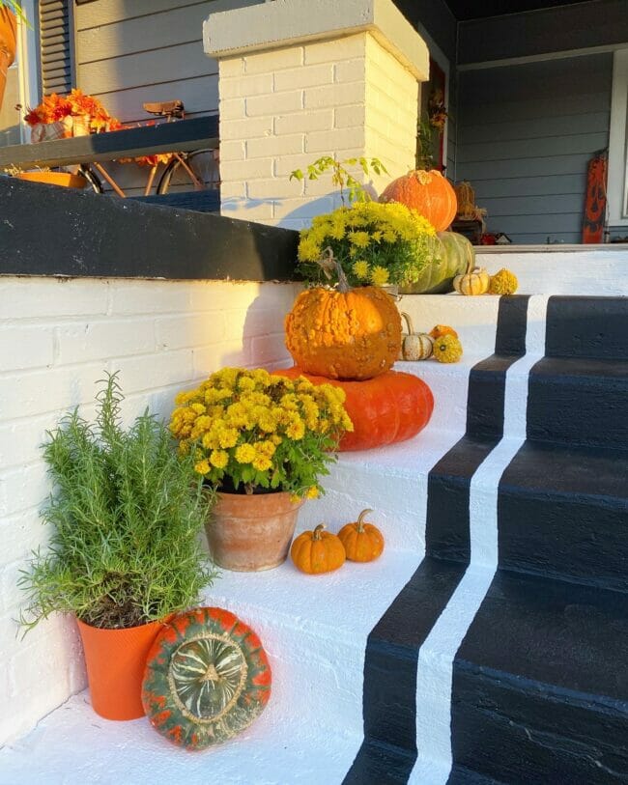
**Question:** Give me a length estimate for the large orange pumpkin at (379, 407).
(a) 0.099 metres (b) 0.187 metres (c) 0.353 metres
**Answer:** c

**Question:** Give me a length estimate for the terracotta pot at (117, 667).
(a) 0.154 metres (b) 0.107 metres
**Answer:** a

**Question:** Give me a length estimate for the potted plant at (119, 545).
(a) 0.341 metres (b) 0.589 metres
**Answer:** b

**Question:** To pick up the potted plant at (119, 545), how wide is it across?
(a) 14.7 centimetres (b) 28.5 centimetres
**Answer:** b

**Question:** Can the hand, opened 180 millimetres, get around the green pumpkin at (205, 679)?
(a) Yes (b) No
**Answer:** b

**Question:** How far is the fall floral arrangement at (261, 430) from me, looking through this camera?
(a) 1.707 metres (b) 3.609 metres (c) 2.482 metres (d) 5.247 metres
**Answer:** a

